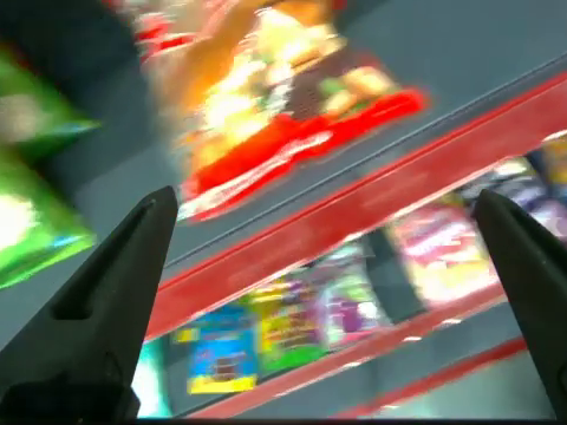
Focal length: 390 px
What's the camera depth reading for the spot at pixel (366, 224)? From where the picture was taken, the spot at pixel (366, 224) is about 26.2 cm away.
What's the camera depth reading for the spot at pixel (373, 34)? From where the picture was taken, the spot at pixel (373, 34) is about 30.2 cm away.
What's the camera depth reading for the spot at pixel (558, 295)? From where the picture was taken, the spot at pixel (558, 295) is about 8.4 cm away.
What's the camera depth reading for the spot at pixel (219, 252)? From where the picture was taken, the spot at pixel (219, 252) is about 27.1 cm away.
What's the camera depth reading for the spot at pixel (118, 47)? From where the picture was taken, the spot at pixel (118, 47) is about 42.8 cm away.
